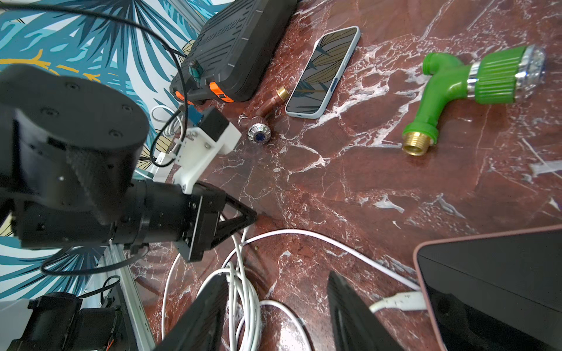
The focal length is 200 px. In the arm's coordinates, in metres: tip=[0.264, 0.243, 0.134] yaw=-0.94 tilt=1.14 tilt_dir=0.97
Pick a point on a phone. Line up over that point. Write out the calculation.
Phone: at (334, 46)
Where the gripper would land: (355, 296)
Gap right in the image ≈ 0.040 m (measured in the arm's xy plane; from this camera angle, the point appears left of the landing spot)
Gap up in the image ≈ 0.320 m
Image right, in the arm's axes = (cos(yaw), sin(yaw)) = (cos(-0.94), sin(-0.94)) = (0.590, -0.808)
Image up, in the arm's axes = (-sin(yaw), cos(yaw)) = (0.808, 0.590)
Move = gap right × image right + gap up × image up = 0.040 × (0.590, -0.808) + 0.320 × (0.808, 0.590) = (0.282, 0.156) m
Target = tip + move = (0.264, 0.243) + (0.282, 0.156) = (0.546, 0.399) m
Length of the move = √(0.282² + 0.156²) = 0.322 m
Lined up already (within 0.02 m)? 0.322 ≥ 0.02, so no
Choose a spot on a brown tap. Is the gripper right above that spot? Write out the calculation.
Brown tap: at (256, 126)
Where the gripper would land: (355, 296)
Gap right in the image ≈ -0.099 m
Gap up in the image ≈ 0.221 m
Image right, in the arm's axes = (cos(yaw), sin(yaw)) = (cos(-0.94), sin(-0.94)) = (0.590, -0.808)
Image up, in the arm's axes = (-sin(yaw), cos(yaw)) = (0.808, 0.590)
Move = gap right × image right + gap up × image up = -0.099 × (0.590, -0.808) + 0.221 × (0.808, 0.590) = (0.120, 0.210) m
Target = tip + move = (0.264, 0.243) + (0.120, 0.210) = (0.384, 0.453) m
Length of the move = √(0.120² + 0.210²) = 0.242 m
Lined up (within 0.02 m)? 0.242 ≥ 0.02, so no
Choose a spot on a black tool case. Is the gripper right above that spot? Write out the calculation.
Black tool case: at (233, 48)
Where the gripper would land: (355, 296)
Gap right in the image ≈ -0.134 m
Gap up in the image ≈ 0.404 m
Image right, in the arm's axes = (cos(yaw), sin(yaw)) = (cos(-0.94), sin(-0.94)) = (0.590, -0.808)
Image up, in the arm's axes = (-sin(yaw), cos(yaw)) = (0.808, 0.590)
Move = gap right × image right + gap up × image up = -0.134 × (0.590, -0.808) + 0.404 × (0.808, 0.590) = (0.247, 0.347) m
Target = tip + move = (0.264, 0.243) + (0.247, 0.347) = (0.511, 0.590) m
Length of the move = √(0.247² + 0.347²) = 0.426 m
Lined up (within 0.02 m)? 0.426 ≥ 0.02, so no
